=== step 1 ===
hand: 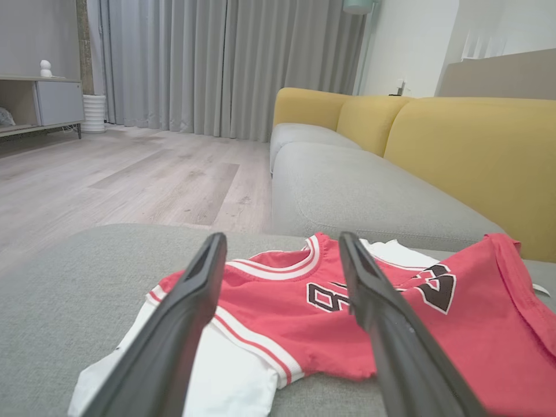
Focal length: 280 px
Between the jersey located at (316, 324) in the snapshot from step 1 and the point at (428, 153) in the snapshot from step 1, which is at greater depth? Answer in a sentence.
Of the jersey located at (316, 324) in the snapshot from step 1 and the point at (428, 153) in the snapshot from step 1, the one sitting further away is the point at (428, 153) in the snapshot from step 1.
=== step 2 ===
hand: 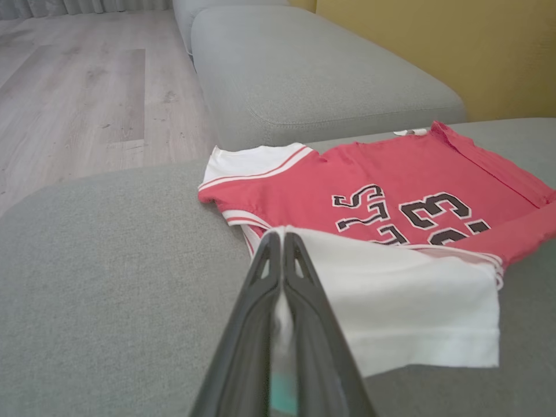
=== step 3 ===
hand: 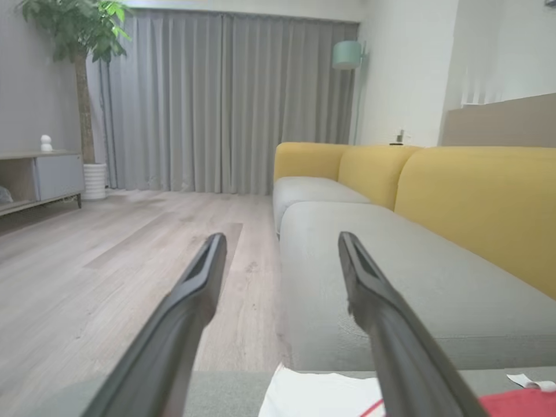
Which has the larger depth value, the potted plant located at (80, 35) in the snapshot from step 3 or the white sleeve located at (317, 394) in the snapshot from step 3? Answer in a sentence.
Comparing how far the potted plant located at (80, 35) in the snapshot from step 3 and the white sleeve located at (317, 394) in the snapshot from step 3 are from the camera, the farther is the potted plant.
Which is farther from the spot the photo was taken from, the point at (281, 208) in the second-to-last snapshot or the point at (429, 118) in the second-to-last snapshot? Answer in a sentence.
Seen from the camera, of the point at (281, 208) in the second-to-last snapshot and the point at (429, 118) in the second-to-last snapshot the further one is the point at (429, 118) in the second-to-last snapshot.
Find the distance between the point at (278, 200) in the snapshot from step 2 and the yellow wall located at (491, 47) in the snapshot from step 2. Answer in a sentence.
A string stretched from the point at (278, 200) in the snapshot from step 2 to the yellow wall located at (491, 47) in the snapshot from step 2 would measure 704mm.
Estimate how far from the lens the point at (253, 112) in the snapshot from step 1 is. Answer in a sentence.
Looking through the camera, the point at (253, 112) in the snapshot from step 1 is about 3535mm away.
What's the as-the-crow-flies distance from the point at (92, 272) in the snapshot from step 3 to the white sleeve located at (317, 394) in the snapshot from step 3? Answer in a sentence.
Going straight from the point at (92, 272) in the snapshot from step 3 to the white sleeve located at (317, 394) in the snapshot from step 3 covers 1387mm.
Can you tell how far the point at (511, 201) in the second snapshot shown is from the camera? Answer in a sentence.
The point at (511, 201) in the second snapshot shown lies at roughly 318mm from the camera.
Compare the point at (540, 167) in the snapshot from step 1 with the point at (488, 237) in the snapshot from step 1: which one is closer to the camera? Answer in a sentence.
Of the two, the point at (540, 167) in the snapshot from step 1 and the point at (488, 237) in the snapshot from step 1, the one nearest the camera is the point at (488, 237) in the snapshot from step 1.
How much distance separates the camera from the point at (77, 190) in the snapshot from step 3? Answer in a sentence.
Seen from the camera, the point at (77, 190) in the snapshot from step 3 lies at a depth of 2373mm.
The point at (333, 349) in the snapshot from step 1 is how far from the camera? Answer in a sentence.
The point at (333, 349) in the snapshot from step 1 has a depth from the camera of 220mm.
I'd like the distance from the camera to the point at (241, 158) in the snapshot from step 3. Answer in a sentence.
The point at (241, 158) in the snapshot from step 3 lies at roughly 3524mm from the camera.
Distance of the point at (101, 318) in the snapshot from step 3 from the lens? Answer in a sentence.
Measured from the camera, the point at (101, 318) in the snapshot from step 3 is 991mm away.
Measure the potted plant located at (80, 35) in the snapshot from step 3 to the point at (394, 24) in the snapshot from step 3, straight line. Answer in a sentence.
Measured point to point, the potted plant located at (80, 35) in the snapshot from step 3 and the point at (394, 24) in the snapshot from step 3 are 2690mm apart.
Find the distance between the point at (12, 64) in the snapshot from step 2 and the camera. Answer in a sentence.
The estimated depth of the point at (12, 64) in the snapshot from step 2 from the camera is 1656mm.
